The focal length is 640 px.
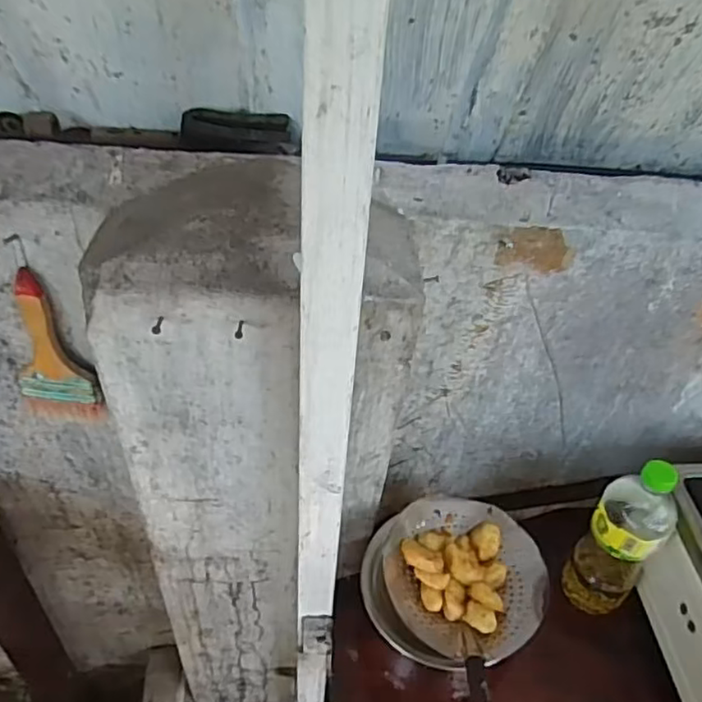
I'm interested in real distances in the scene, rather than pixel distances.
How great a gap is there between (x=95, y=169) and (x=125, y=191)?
0.032 metres

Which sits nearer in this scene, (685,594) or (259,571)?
(685,594)

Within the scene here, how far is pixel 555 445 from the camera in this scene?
32.11 inches

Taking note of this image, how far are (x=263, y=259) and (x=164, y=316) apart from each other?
0.091m

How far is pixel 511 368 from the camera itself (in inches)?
28.43

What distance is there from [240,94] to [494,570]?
1.752 ft

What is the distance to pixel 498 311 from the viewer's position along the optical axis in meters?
0.664

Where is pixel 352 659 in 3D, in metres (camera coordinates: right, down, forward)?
(0.002, 0.346, 0.710)

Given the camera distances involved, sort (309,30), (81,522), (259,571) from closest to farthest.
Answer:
(309,30)
(259,571)
(81,522)

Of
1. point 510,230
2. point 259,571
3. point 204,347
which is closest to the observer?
point 204,347

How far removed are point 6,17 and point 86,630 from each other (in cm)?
98.1

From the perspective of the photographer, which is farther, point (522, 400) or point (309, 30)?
point (522, 400)

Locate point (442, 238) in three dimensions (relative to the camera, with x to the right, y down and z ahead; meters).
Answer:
(0.085, -0.105, 0.600)

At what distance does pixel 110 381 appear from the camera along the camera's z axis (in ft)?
1.834

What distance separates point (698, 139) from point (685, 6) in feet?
0.594

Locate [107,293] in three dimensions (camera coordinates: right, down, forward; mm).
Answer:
(-185, -43, 493)

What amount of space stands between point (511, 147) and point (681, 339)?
0.283m

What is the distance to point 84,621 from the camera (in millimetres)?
1088

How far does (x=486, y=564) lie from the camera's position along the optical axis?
66.9 cm

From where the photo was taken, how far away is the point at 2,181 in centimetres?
56.7

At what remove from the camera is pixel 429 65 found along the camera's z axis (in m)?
0.559

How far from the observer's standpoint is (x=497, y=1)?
500 mm

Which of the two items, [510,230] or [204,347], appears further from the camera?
[510,230]
